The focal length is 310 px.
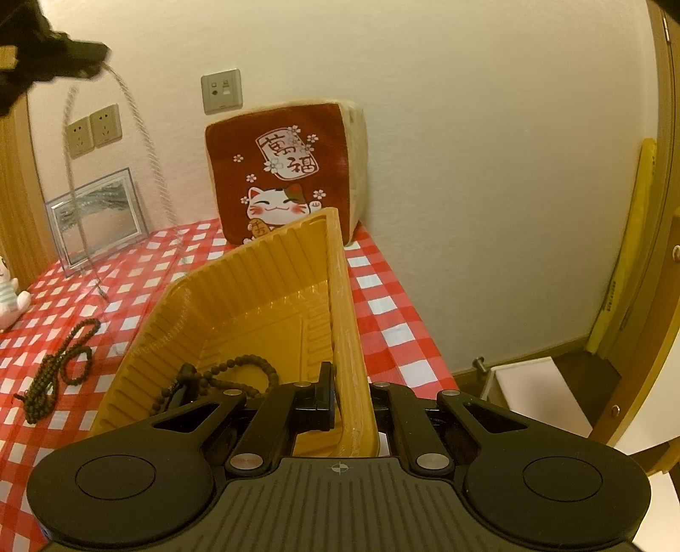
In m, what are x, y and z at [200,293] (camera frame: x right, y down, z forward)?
(-0.154, -0.001, 0.327)

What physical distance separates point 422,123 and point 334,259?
1.992ft

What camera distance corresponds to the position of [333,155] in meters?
0.410

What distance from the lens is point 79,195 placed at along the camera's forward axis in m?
0.474

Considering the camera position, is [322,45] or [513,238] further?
[513,238]

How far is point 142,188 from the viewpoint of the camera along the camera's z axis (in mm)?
596

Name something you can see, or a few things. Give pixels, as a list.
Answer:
- pale chain (147, 139)

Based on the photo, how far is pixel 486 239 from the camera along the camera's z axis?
2.672 ft

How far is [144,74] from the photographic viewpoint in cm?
46.1

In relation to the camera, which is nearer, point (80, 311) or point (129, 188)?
point (80, 311)

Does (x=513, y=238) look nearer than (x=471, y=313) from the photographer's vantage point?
Yes

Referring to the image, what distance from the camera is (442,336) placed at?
38.50 inches

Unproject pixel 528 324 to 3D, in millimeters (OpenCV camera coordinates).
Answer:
(700, 112, 1030)

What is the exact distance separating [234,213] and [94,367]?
32.3 centimetres

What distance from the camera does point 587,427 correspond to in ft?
1.932

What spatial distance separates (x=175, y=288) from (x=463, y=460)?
1.089 feet

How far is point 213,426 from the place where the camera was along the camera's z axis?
0.068 m

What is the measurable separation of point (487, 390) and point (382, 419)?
2.895 feet
